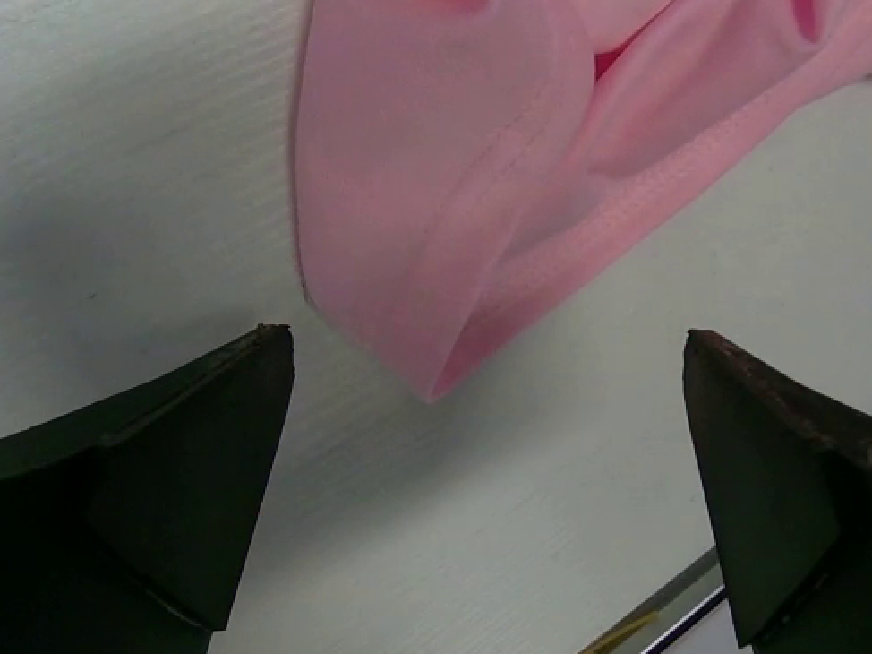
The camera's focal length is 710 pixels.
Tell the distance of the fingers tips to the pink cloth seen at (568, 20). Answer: Roughly 2.9 in.
